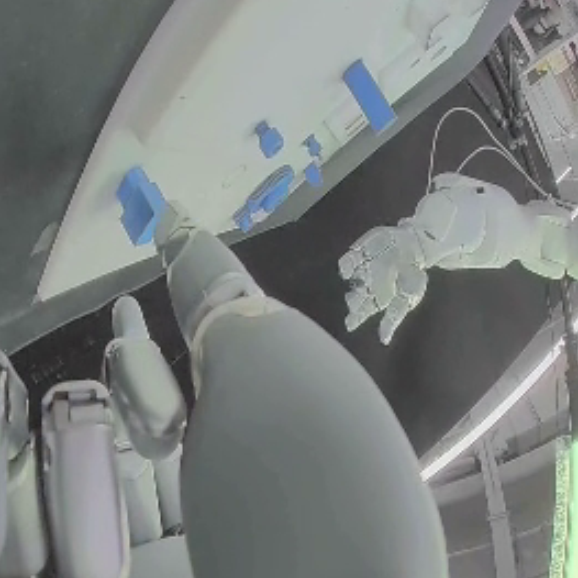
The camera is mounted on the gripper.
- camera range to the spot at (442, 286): 1.199m
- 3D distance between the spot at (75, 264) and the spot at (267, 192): 0.207m
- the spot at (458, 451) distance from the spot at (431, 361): 1.604m
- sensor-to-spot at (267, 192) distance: 0.312m
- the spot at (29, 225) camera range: 0.094m
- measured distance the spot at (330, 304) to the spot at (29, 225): 1.096m
